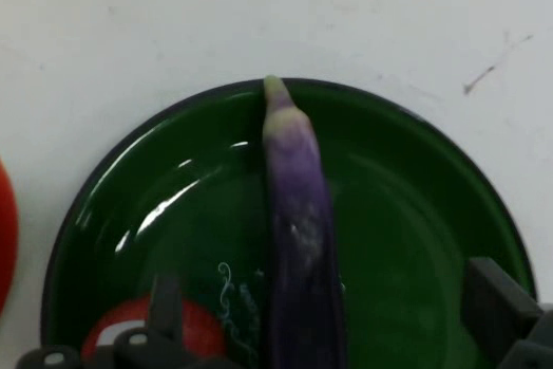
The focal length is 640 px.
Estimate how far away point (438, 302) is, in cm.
29.3
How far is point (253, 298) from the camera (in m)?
0.299
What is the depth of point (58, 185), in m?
0.322
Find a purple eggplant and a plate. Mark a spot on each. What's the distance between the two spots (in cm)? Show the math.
Purple eggplant: at (300, 231), depth ≈ 26.8 cm
Plate: at (405, 199), depth ≈ 30.1 cm
Gap across the image ≈ 5.6 cm
Depth gap = 30.1 − 26.8 = 3.3 cm
Total distance = √(gap across the image² + depth gap²) = √(5.6² + 3.3²) = 6.5 cm
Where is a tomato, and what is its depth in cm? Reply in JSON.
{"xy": [195, 330], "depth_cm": 26.1}
